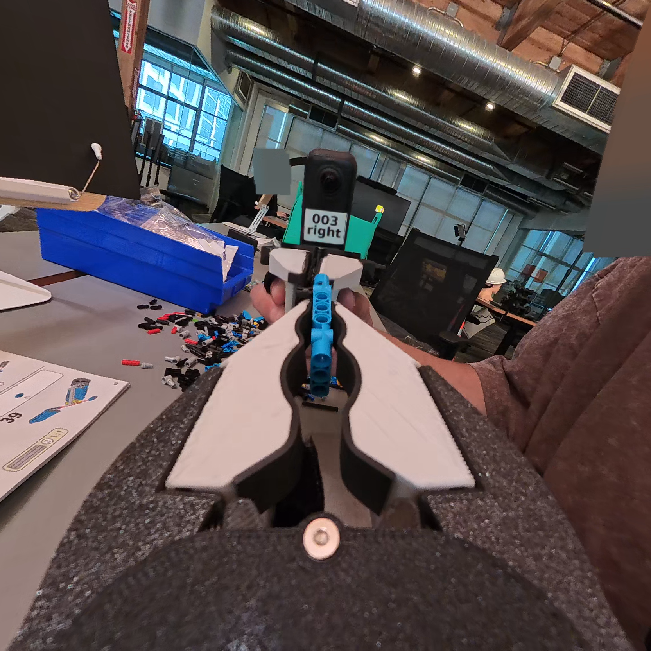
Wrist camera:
Depth of the blue beam seen at <321, 341> from the viewer? Reply in plain English.
Somewhere near 11.4 cm.
Is distance camera to the table seen at <84, 337> smaller than 18 cm? Write 1 for yes and 0 for no.
0
Measure how far the table seen at <84, 337> and the blue beam seen at <321, 341> are from each other. Reply in plain English.
It's about 35.5 cm.
In terms of distance to the camera, which is greater: the spot at pixel <296, 336> or the spot at pixel <627, 352>? Reply in plain English.
The spot at pixel <627, 352> is farther.
Less than 20 cm between the lens and the spot at pixel <614, 347>? Write 1 for yes and 0 for no.
0
How much distance separates the camera from the spot at pixel <377, 220>? Reply in plain English.
The camera is 147.5 cm from the spot at pixel <377, 220>.
closest to cam between the spot at pixel <326, 313> and the spot at pixel <101, 167>? Reply in plain English.
Closer: the spot at pixel <326, 313>
Quick check: how far is the spot at pixel <614, 347> from the spot at pixel <377, 220>? Reply in plain English.
About 128.2 cm apart.
